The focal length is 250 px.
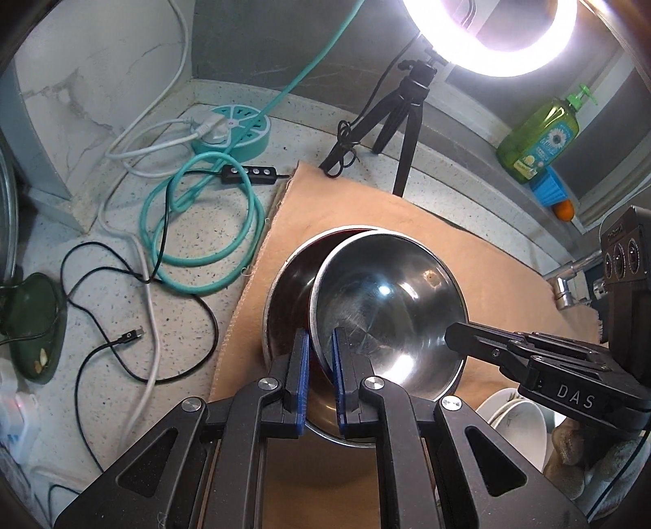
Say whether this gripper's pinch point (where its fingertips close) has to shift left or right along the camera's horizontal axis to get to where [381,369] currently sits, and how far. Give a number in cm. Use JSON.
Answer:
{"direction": "right", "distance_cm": 4.0}

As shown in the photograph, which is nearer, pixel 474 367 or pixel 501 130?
pixel 474 367

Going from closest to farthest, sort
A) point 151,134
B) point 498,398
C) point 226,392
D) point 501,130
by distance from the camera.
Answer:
point 226,392, point 498,398, point 151,134, point 501,130

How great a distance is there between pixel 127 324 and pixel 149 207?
0.458ft

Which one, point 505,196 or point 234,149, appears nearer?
point 234,149

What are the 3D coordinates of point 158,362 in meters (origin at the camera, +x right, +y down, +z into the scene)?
(-0.146, 0.083, 0.179)

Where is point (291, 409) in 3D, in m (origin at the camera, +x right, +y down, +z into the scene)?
(-0.010, 0.045, 0.072)

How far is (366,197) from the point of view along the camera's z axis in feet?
0.936

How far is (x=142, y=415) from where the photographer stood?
0.159 meters

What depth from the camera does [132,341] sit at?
18.3 cm

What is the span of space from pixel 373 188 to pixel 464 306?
0.634ft

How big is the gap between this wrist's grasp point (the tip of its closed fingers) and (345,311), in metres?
0.032

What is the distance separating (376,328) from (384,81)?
1.122ft

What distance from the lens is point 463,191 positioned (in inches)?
16.10

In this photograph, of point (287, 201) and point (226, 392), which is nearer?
point (226, 392)

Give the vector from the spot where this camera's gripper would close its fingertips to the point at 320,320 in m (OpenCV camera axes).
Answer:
(0.000, -0.005, 0.013)

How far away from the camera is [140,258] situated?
0.206 m

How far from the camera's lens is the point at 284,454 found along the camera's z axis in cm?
15.9

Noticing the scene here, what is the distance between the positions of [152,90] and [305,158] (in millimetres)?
262

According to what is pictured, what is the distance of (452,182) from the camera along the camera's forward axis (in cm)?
40.1

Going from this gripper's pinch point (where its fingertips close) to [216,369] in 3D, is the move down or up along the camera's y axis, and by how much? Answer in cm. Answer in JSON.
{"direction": "down", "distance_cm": 4.1}

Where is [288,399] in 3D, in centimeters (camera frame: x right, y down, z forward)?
(-1.1, 4.3, 7.4)

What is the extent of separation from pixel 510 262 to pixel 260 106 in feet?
1.604

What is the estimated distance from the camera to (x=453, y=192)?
0.411m

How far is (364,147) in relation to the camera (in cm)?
38.3

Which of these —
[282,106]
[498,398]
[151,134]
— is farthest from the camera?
[282,106]

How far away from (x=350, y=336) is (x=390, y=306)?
0.037 meters
